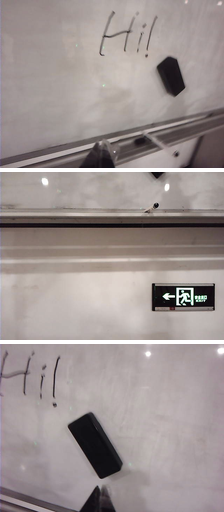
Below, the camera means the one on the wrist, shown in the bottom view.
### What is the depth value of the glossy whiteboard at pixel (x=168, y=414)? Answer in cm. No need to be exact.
The camera is 28 centimeters from the glossy whiteboard at pixel (x=168, y=414).

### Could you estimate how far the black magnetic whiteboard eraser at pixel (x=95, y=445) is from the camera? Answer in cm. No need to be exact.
Around 29 centimeters.

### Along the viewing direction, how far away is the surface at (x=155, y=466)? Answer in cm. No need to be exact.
Roughly 31 centimeters from the viewpoint.

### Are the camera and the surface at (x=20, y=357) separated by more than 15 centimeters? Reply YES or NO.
YES.

